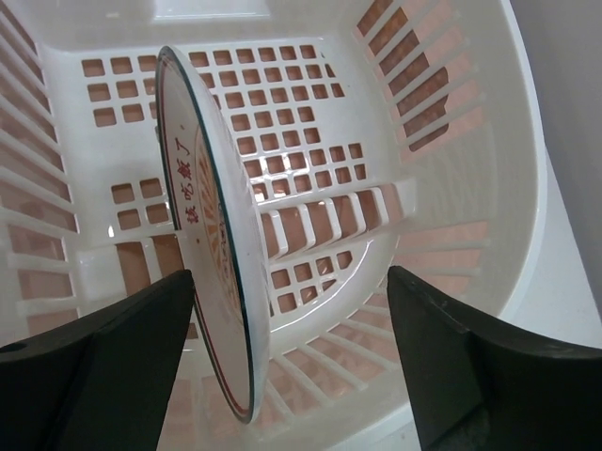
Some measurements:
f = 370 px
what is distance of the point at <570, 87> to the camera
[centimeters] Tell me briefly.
Looking through the camera, the point at <570, 87> is about 47.5 centimeters away.

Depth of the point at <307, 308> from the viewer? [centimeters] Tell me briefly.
Relative to the camera, the point at <307, 308> sits at a depth of 32.7 centimeters.

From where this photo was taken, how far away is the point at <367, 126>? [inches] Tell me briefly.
The distance from the camera to the point at <367, 126> is 14.7 inches.

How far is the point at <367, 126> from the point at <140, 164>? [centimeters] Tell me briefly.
Going straight from the point at <367, 126> to the point at <140, 164> covers 21.6 centimeters.

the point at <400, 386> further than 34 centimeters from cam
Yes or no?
no

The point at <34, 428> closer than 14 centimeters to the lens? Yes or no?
yes

